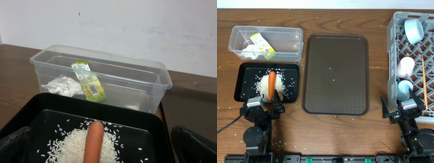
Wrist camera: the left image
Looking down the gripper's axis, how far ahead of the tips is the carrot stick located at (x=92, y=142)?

0.102 m.

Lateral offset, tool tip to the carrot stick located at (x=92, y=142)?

0.016 m left.

